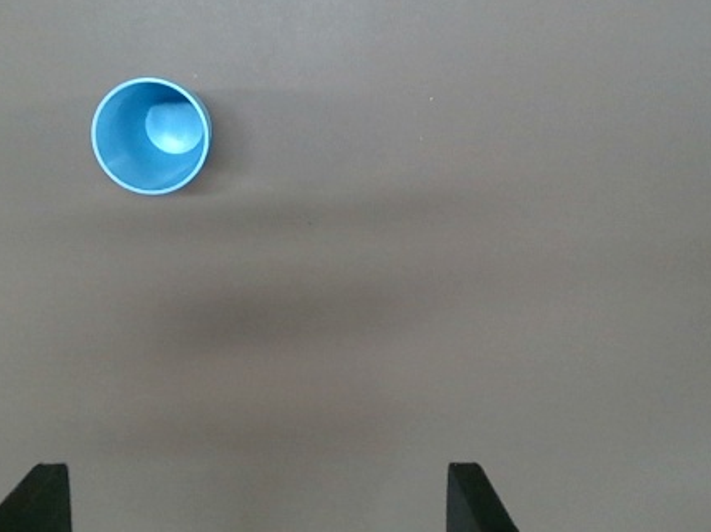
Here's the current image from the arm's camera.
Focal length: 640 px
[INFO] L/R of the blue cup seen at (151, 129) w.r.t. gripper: left
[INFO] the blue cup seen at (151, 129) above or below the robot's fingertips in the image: above
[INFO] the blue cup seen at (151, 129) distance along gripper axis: 38.2 centimeters
